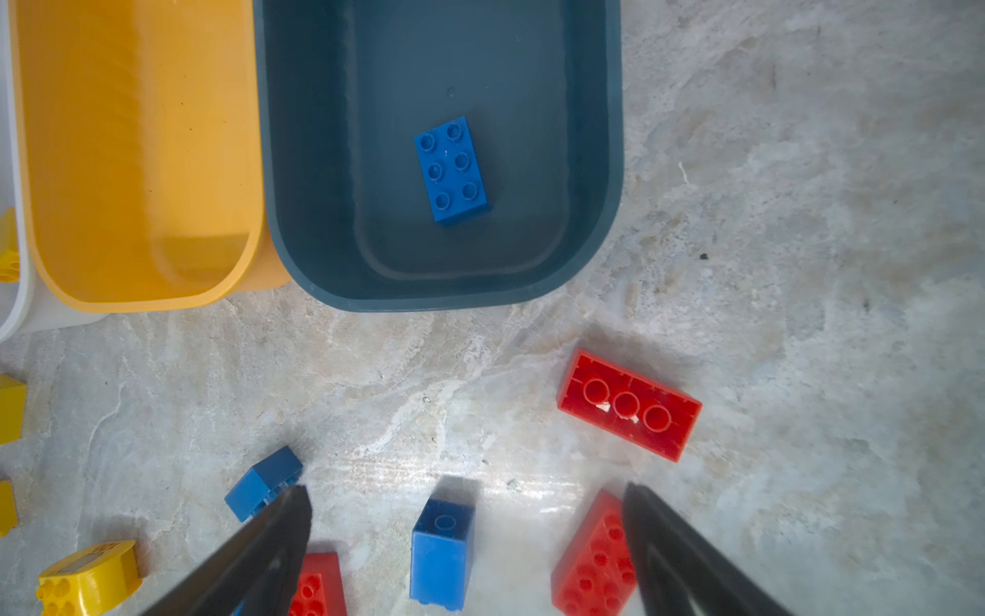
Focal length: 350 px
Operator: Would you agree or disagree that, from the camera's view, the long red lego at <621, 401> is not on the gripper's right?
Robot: disagree
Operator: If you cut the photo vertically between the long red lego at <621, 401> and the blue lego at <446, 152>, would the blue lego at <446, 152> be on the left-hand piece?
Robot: yes
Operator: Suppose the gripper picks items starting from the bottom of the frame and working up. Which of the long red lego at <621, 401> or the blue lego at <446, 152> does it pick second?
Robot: the blue lego
